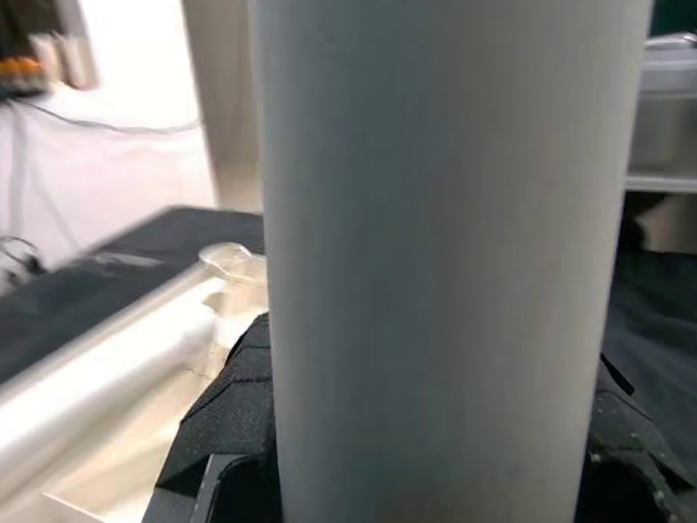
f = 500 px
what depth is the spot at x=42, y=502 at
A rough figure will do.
0.33 m
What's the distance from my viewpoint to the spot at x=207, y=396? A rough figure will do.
0.07 m
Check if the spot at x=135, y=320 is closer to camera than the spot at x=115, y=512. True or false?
False
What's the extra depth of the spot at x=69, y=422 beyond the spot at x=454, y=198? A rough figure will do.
0.33 m
